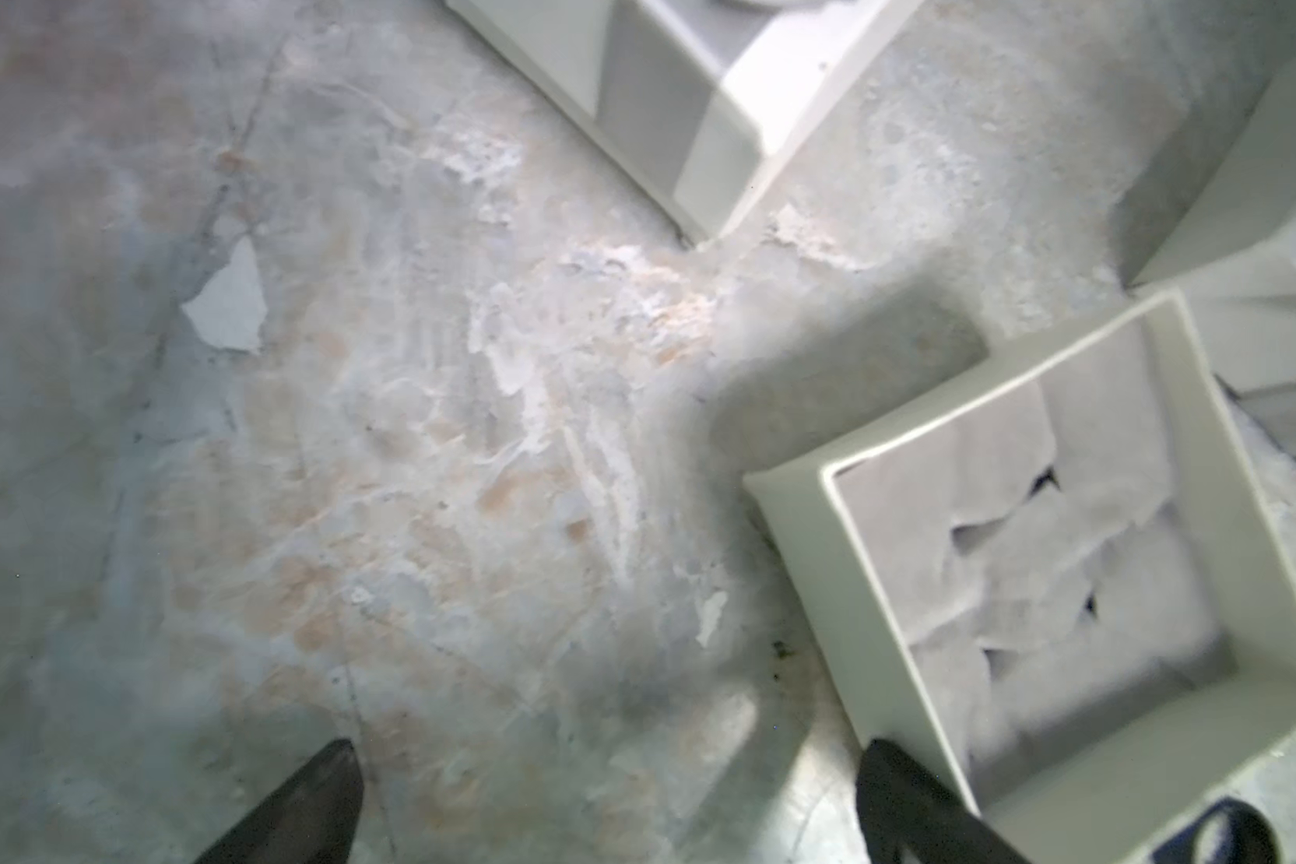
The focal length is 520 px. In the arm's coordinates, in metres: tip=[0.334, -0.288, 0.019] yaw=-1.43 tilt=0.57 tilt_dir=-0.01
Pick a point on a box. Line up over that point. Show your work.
Box: pixel (698, 82)
Going straight down, the gripper lands at: (604, 734)
Gap right in the picture ≈ 0.011 m
Gap up in the picture ≈ 0.100 m
Picture right, in the arm's axes = (cos(yaw), sin(yaw)) = (cos(-1.43), sin(-1.43)) = (0.140, -0.990)
Picture up, in the arm's axes = (-sin(yaw), cos(yaw)) = (0.990, 0.140)
Move = gap right × picture right + gap up × picture up = 0.011 × (0.140, -0.990) + 0.100 × (0.990, 0.140) = (0.101, 0.003) m
Target = tip + move = (0.334, -0.288) + (0.101, 0.003) = (0.435, -0.285) m
Length of the move = √(0.101² + 0.003²) = 0.101 m
Lined up before moving (within 0.02 m)? 0.101 ≥ 0.02, so no
